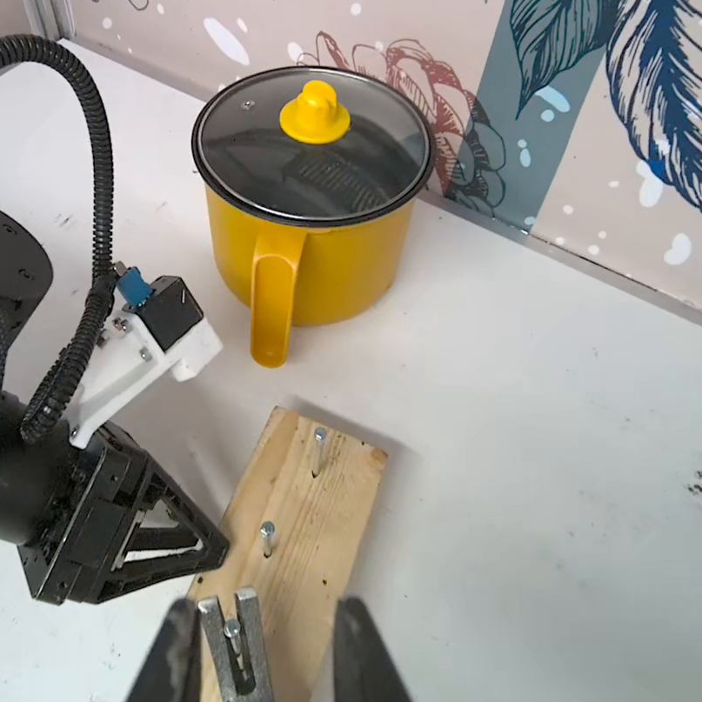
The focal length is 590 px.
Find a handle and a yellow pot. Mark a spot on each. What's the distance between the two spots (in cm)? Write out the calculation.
Handle: at (281, 242), depth ≈ 36.9 cm
Yellow pot: at (310, 140), depth ≈ 40.0 cm
Difference across the image ≈ 7.0 cm
Depth difference = 40.0 - 36.9 = 3.1 cm
Straight-line distance = √(difference across the image² + depth difference²) = √(7.0² + 3.1²) = 7.7 cm
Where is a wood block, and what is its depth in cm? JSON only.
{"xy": [310, 484], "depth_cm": 35.5}
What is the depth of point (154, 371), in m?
0.301
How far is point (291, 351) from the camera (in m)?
0.462
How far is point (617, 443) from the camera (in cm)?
41.7
